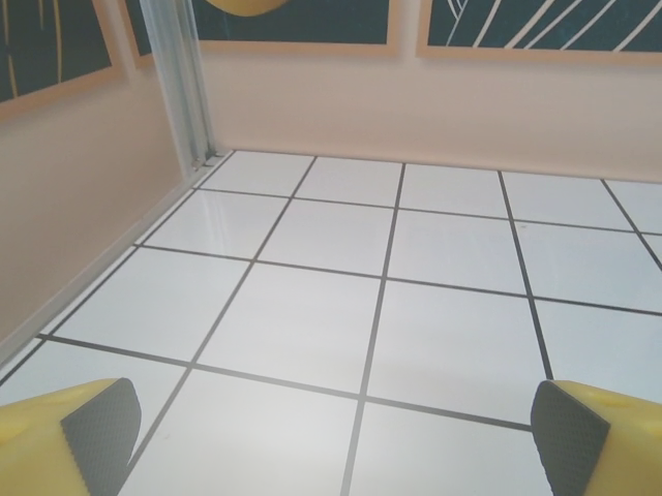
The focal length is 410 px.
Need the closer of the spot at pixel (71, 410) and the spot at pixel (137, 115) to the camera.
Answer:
The spot at pixel (71, 410).
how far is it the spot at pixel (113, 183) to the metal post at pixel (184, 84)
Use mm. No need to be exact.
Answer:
157 millimeters.
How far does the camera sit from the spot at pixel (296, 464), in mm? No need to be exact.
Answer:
189 millimeters.
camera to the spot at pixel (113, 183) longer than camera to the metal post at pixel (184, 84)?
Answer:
No.
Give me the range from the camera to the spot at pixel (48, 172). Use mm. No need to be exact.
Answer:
330 millimeters.
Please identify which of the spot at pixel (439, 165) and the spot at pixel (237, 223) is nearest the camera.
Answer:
The spot at pixel (237, 223).
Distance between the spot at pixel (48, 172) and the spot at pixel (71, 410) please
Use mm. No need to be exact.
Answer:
328 millimeters.
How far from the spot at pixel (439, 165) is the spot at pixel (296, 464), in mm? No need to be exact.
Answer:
349 millimeters.
